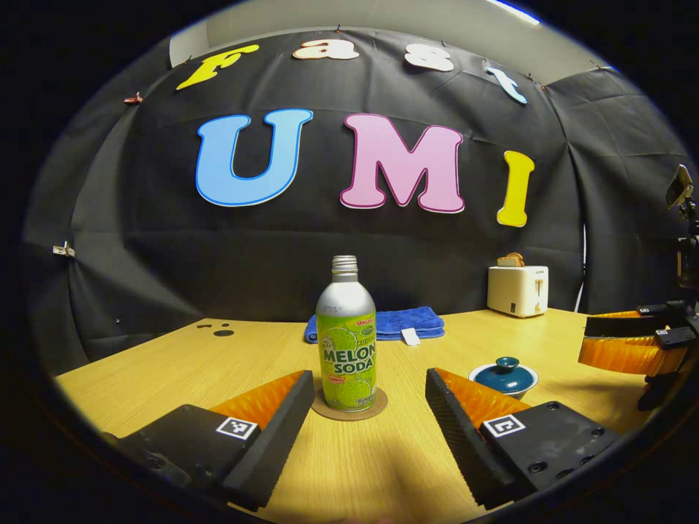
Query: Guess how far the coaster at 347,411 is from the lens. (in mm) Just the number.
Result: 217
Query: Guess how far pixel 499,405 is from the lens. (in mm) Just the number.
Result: 73
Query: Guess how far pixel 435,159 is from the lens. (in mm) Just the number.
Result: 566
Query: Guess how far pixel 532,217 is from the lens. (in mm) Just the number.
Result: 597
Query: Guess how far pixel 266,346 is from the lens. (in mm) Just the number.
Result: 450
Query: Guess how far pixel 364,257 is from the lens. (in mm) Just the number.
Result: 599
